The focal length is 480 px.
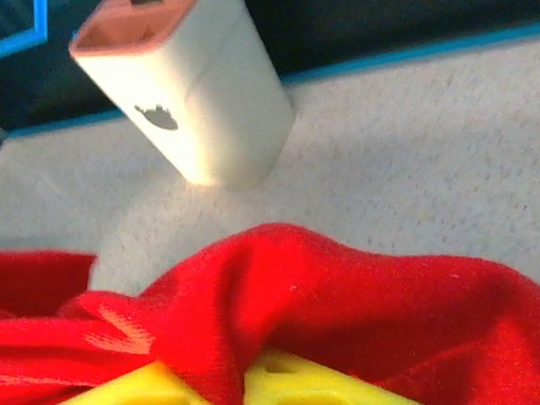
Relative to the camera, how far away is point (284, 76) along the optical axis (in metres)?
0.611

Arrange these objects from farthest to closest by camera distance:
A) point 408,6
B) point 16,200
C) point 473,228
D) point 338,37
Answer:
point 16,200
point 338,37
point 408,6
point 473,228

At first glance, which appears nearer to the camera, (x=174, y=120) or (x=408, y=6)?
(x=174, y=120)

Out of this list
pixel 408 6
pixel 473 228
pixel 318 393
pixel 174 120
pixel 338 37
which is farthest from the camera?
pixel 338 37

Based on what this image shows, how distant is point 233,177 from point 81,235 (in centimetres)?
22.3

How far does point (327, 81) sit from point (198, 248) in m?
0.246

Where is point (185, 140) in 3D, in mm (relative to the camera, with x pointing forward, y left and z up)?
(470, 83, 61)

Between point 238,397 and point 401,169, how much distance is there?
16.13 inches

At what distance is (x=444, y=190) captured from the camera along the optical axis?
426 mm

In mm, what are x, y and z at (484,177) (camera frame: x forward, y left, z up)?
(419, -179, 21)

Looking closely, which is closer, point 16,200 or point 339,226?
point 339,226

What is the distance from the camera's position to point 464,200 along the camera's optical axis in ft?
1.357

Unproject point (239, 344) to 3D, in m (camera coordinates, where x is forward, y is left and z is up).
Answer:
(0.079, 0.005, -0.023)

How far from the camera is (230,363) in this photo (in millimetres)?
74

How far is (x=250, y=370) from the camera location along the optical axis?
78 mm

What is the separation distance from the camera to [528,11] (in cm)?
49.9

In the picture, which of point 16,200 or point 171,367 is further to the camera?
point 16,200

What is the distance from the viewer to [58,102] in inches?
29.86

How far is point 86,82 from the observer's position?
27.78 inches

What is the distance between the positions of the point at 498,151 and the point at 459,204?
6.1cm

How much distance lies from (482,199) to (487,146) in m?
0.055

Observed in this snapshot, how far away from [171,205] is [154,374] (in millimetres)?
486

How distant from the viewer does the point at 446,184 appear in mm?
430
